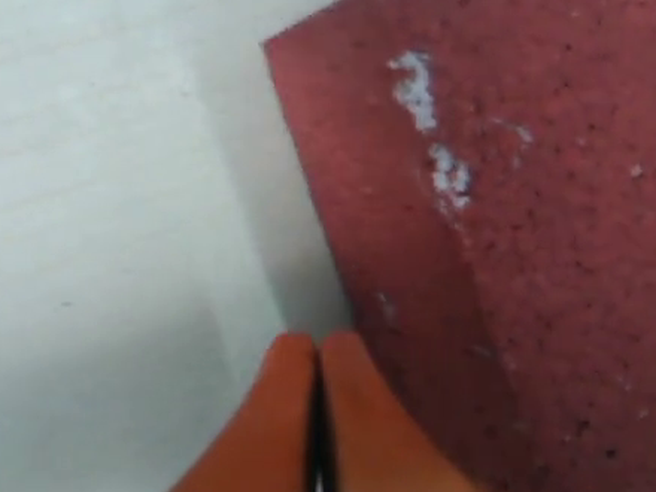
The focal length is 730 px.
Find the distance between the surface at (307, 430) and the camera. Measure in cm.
9.0 centimeters
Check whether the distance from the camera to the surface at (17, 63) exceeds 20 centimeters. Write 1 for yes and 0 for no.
0
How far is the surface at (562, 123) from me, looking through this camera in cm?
12.4 centimeters
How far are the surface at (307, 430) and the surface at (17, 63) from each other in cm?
8.7 centimeters
